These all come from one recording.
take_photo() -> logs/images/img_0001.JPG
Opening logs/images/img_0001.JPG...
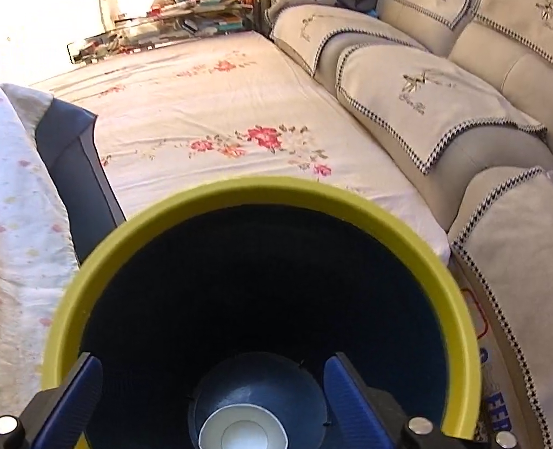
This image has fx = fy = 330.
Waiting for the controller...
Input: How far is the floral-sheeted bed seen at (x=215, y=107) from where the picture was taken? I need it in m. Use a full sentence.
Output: Seen from the camera, the floral-sheeted bed seen at (x=215, y=107) lies at a depth of 1.24 meters.
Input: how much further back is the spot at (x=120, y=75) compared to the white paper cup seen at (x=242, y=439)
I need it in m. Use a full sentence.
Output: Relative to the camera, the spot at (x=120, y=75) is deeper than the white paper cup seen at (x=242, y=439) by 1.30 meters.
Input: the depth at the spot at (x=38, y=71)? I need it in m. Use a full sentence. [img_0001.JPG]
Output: By my estimate, the spot at (x=38, y=71) is 1.88 meters from the camera.
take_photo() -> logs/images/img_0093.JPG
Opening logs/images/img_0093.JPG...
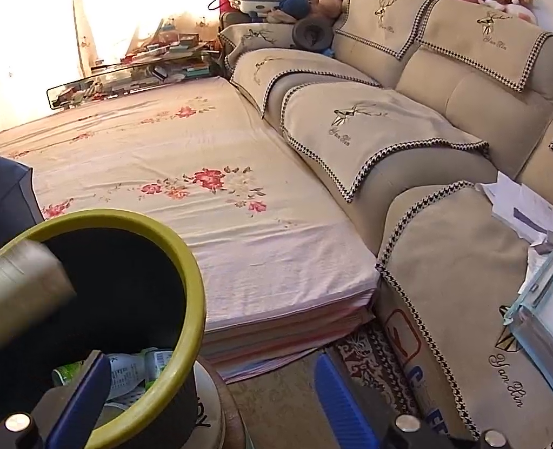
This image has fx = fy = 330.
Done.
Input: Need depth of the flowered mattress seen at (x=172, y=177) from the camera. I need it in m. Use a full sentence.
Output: In camera coordinates, the flowered mattress seen at (x=172, y=177) has a depth of 1.19 meters.
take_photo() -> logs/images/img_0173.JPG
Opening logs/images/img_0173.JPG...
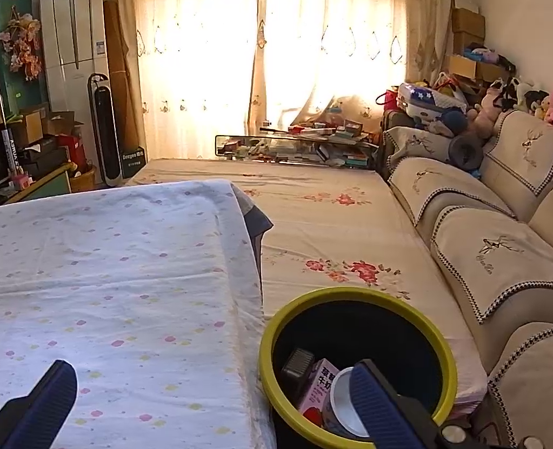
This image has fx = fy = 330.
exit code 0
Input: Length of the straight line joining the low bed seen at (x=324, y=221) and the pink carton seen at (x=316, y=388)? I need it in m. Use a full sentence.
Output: A straight line from the low bed seen at (x=324, y=221) to the pink carton seen at (x=316, y=388) would be 1.31 meters long.
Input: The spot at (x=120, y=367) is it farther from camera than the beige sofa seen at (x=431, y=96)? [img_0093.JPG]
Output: no
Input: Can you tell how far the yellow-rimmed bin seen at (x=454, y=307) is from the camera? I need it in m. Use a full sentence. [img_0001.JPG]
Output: Along the camera's viewing axis, the yellow-rimmed bin seen at (x=454, y=307) is 0.16 meters out.
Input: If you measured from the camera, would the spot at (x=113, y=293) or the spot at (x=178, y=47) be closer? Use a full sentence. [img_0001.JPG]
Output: Measured from the camera, the closer of the spot at (x=113, y=293) and the spot at (x=178, y=47) is the spot at (x=113, y=293).
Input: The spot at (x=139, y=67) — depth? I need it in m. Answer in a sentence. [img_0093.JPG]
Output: The distance from the camera to the spot at (x=139, y=67) comes out to 2.08 meters.
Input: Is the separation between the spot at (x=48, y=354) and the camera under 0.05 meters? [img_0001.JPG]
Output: no
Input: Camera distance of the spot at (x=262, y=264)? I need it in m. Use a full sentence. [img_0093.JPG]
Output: From the lens, the spot at (x=262, y=264) is about 0.87 meters away.
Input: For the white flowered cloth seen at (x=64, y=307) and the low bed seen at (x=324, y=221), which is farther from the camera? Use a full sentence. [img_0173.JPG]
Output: Ranking the white flowered cloth seen at (x=64, y=307) and the low bed seen at (x=324, y=221) by depth, the farther comes out as the low bed.
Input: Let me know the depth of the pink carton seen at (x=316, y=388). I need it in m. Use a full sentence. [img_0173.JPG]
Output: The estimated depth of the pink carton seen at (x=316, y=388) from the camera is 0.39 meters.
